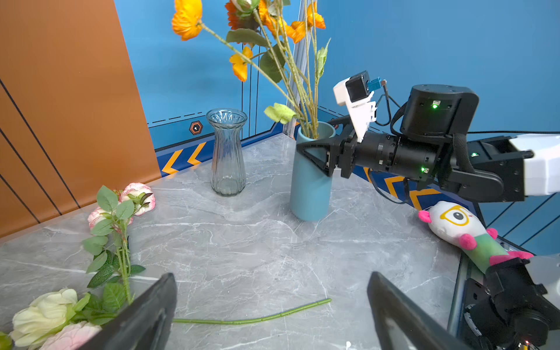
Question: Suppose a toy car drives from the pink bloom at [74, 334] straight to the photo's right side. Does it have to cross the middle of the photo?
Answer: Yes

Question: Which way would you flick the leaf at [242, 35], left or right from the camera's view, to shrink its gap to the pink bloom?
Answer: Left

